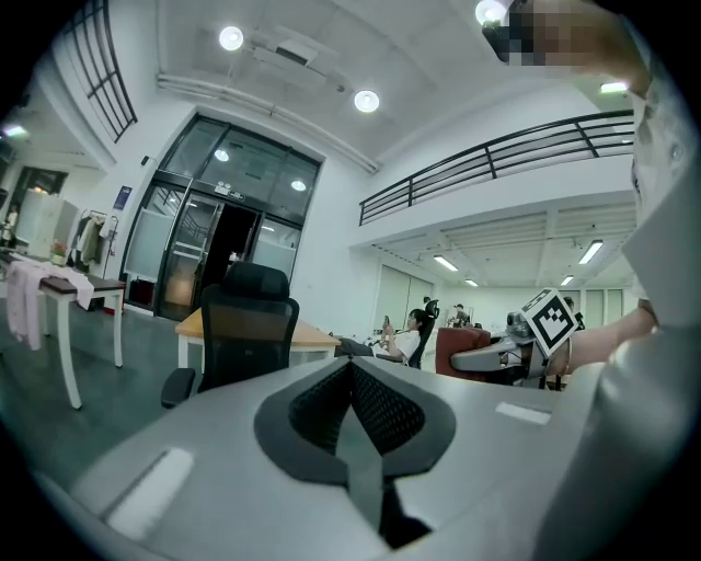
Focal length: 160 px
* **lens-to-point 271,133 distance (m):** 2.95
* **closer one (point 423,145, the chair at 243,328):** chair at 243,328
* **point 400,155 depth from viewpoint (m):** 3.55
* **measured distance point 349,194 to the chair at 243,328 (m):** 4.19
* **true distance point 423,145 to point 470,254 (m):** 2.81
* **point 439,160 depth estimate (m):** 2.54
